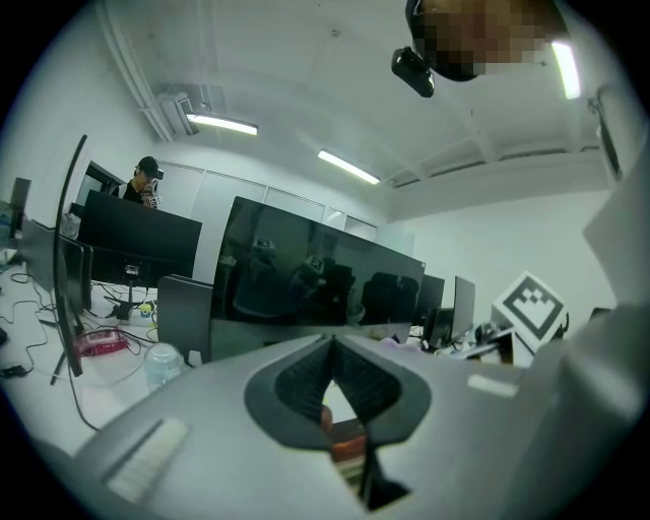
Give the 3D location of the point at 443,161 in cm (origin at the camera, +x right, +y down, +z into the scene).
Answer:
(245.8, -209.8, 249.2)

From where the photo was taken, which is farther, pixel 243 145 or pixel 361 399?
pixel 243 145

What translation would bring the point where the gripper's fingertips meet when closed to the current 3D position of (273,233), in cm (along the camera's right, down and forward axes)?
(-11.7, -10.7, 18.4)

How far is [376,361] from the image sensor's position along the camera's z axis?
2.53 inches

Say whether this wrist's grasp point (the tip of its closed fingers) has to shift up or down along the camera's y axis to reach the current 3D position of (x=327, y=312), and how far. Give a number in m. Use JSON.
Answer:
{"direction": "down", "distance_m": 0.072}

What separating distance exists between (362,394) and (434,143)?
11.465 feet

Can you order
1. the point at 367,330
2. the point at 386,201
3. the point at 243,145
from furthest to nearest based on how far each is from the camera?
the point at 386,201, the point at 243,145, the point at 367,330

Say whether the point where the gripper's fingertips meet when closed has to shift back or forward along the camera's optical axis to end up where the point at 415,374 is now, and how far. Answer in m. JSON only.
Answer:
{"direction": "back", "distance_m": 0.063}

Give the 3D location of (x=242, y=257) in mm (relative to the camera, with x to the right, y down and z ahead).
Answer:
(-165, -5, 271)

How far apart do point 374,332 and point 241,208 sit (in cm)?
47.5

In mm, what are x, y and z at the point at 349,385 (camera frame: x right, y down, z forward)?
(14, 80, 81)

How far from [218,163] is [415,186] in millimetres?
4343

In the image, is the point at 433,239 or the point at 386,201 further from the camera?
the point at 386,201

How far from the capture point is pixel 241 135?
7.644 feet

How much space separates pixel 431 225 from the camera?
2.780 meters

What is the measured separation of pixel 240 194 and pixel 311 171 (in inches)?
59.58

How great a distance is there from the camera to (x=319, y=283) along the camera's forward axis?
34.3 centimetres

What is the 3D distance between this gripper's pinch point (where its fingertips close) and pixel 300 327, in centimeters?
25.0

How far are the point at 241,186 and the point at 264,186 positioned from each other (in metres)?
0.434

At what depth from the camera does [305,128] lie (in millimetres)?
2367

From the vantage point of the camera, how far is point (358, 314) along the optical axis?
1.303 feet

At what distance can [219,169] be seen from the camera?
2.256 meters

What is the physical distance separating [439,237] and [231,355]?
3372 mm

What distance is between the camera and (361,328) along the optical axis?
0.406m

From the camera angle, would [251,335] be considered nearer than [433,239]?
Yes

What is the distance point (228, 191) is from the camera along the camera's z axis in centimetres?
235.4

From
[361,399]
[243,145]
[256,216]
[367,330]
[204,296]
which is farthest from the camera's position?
[243,145]
